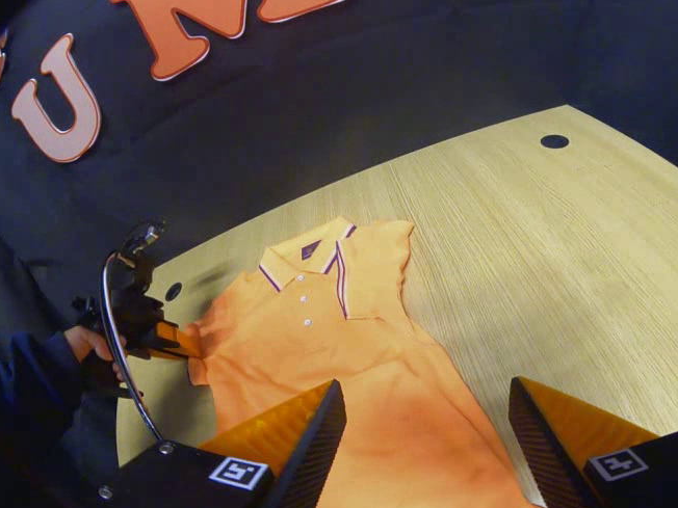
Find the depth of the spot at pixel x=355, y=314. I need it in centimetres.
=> 38.0 centimetres
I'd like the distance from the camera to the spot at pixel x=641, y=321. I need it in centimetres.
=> 21.3 centimetres
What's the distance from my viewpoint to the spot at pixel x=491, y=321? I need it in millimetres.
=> 304 millimetres
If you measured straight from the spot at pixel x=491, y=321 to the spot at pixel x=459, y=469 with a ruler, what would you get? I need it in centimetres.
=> 16.9 centimetres
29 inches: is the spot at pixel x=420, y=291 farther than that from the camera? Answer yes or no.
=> no
